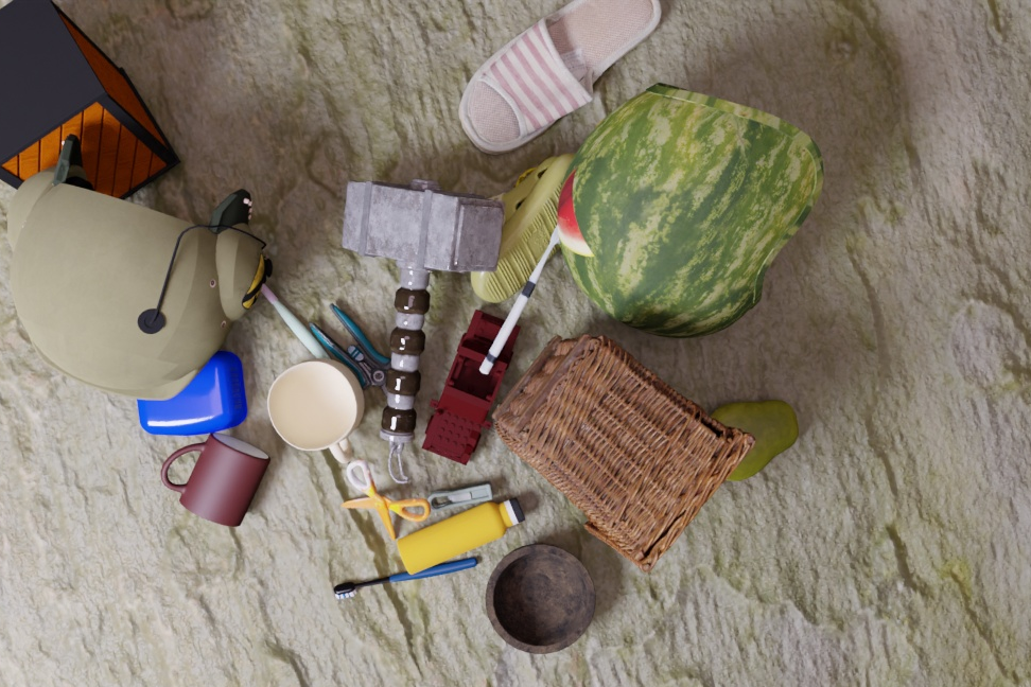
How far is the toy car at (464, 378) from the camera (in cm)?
108.7
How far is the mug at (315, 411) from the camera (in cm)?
107.0
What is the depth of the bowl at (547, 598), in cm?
109.5
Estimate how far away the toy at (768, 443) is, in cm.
109.3
